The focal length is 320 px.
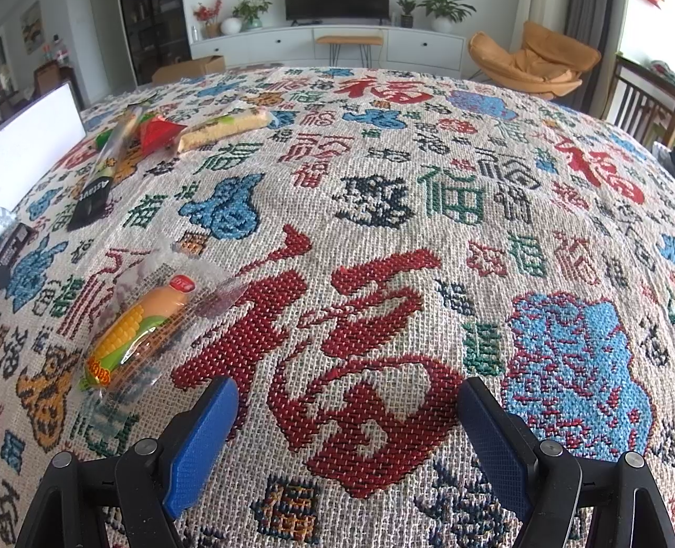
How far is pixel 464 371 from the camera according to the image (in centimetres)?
12.0

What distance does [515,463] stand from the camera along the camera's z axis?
0.199 feet

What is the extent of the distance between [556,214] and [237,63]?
3064mm

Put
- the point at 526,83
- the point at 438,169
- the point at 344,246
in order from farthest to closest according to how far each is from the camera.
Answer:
the point at 526,83
the point at 438,169
the point at 344,246

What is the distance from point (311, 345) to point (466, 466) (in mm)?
78

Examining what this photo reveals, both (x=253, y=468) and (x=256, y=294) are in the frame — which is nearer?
(x=253, y=468)

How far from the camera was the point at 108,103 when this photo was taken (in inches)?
19.37

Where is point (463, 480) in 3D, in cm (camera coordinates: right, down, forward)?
(4.4, 7.2, 9.1)

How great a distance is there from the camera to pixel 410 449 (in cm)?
10.0

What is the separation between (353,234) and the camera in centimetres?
17.4

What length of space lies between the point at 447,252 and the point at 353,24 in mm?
2857

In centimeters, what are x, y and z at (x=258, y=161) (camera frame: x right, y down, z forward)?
(-5.8, -8.3, 22.6)

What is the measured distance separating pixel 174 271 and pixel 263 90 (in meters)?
0.315

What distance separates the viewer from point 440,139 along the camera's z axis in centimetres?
25.4

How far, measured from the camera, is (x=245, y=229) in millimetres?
181

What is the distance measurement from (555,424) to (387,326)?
85mm

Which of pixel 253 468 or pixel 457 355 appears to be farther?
pixel 457 355

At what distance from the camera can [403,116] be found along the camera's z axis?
0.292m

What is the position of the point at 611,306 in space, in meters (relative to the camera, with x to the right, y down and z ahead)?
(0.157, 0.016, 0.136)

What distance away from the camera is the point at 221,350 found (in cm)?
13.0

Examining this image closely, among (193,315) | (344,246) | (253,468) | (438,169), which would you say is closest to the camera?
(253,468)

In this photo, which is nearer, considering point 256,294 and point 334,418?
point 334,418

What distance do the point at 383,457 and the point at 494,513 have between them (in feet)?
0.155
